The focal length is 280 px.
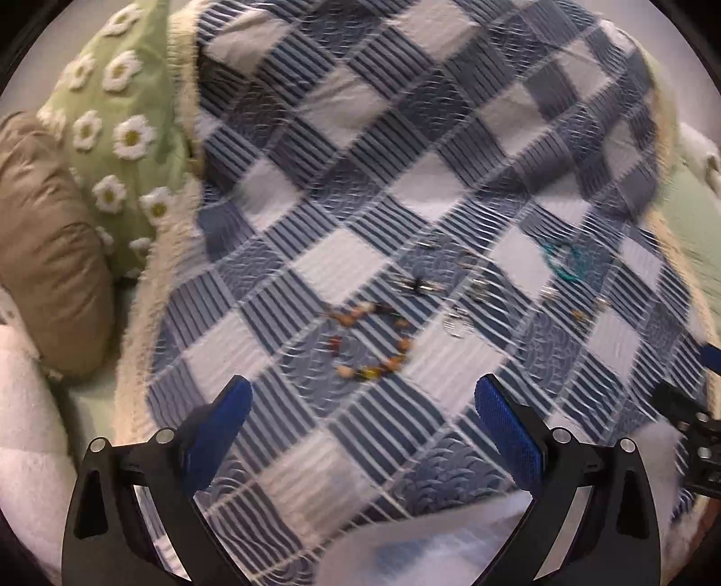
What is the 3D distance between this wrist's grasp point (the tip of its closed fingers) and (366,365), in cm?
10.0

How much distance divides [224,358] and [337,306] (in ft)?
0.40

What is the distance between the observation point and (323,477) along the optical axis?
182mm

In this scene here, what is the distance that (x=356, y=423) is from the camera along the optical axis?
20.4cm

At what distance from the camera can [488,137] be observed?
0.27 meters

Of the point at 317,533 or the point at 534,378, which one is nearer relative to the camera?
the point at 317,533

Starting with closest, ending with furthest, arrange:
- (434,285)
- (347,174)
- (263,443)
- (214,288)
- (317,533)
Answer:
1. (317,533)
2. (263,443)
3. (434,285)
4. (214,288)
5. (347,174)

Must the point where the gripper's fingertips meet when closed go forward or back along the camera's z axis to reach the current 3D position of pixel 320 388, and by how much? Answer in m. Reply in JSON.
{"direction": "forward", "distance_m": 0.090}

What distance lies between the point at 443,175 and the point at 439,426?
0.913ft

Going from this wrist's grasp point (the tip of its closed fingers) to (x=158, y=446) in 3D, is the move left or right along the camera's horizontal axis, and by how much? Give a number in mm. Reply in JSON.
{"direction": "left", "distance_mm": 59}

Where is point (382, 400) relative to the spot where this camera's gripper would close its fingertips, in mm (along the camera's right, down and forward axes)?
(19, 46, 81)

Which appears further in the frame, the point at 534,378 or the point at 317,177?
the point at 317,177

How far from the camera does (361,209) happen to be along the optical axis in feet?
1.06

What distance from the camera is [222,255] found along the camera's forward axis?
306 mm

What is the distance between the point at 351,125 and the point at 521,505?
36.5 cm

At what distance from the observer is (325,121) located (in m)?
0.26

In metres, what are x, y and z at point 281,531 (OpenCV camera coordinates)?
(-0.062, 0.184, 0.157)

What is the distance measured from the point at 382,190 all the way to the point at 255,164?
162 millimetres

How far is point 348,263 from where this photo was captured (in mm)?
285

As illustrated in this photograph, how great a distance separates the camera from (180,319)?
0.26m

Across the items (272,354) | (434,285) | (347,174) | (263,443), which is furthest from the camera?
(347,174)

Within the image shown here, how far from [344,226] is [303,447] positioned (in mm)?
235

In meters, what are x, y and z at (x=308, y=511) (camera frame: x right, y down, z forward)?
(-0.039, 0.164, 0.166)

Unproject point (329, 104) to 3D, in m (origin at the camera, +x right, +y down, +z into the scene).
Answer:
(-0.033, -0.215, 0.249)

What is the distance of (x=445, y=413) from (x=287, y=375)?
136 millimetres

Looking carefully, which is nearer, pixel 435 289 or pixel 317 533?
pixel 317 533

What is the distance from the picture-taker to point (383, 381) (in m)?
0.22
